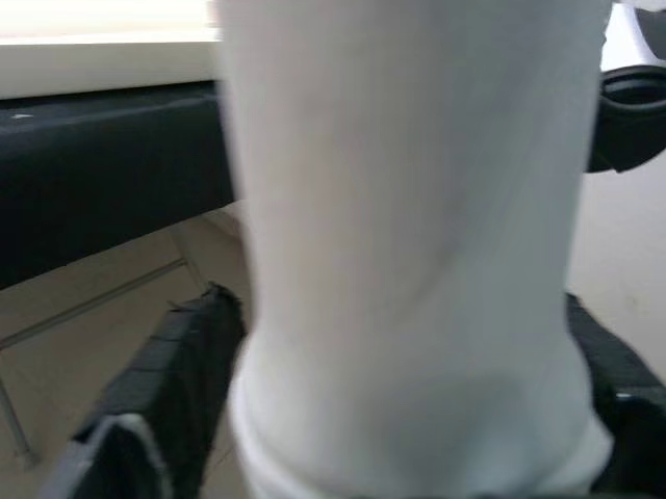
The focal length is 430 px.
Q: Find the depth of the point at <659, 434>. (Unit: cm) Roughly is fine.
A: 6 centimeters.
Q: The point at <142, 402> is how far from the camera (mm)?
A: 60 millimeters.
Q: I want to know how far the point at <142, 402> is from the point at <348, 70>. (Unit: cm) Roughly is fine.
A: 5 centimeters.
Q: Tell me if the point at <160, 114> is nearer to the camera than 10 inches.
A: No.
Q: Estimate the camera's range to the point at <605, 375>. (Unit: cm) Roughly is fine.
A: 6 centimeters.
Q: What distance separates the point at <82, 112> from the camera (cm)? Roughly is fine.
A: 30 centimeters.
